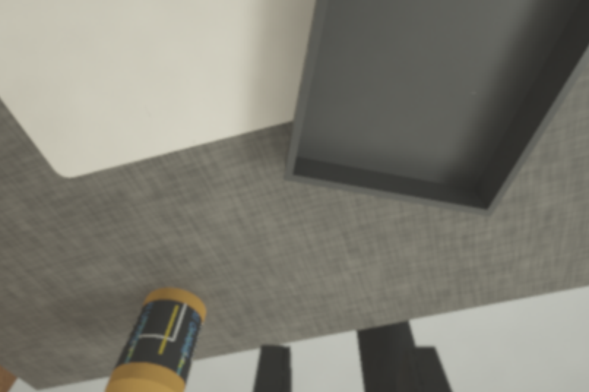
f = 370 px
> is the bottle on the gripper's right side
no
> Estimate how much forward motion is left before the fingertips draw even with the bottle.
109 millimetres
